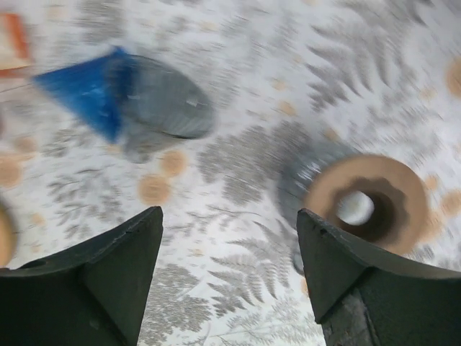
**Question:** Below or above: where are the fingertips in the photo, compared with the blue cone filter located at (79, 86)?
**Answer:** The fingertips appear below the blue cone filter located at (79, 86) in the photo.

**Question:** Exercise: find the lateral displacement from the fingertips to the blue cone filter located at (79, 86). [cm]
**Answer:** For the blue cone filter located at (79, 86): 13.8 cm to the left.

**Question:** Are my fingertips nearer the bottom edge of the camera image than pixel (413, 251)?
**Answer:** No.

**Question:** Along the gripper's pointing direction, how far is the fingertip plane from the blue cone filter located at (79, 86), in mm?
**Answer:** About 144 mm.

